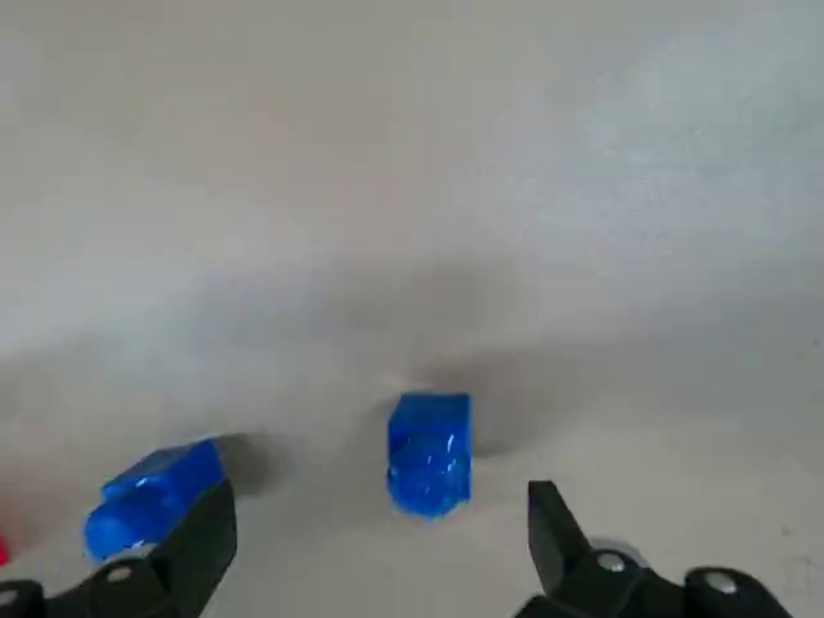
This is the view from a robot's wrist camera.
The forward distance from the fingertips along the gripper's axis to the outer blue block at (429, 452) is 24 mm.
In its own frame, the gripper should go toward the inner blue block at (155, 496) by 96 mm left and 26 mm down.
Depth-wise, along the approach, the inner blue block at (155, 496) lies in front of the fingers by 42 mm.
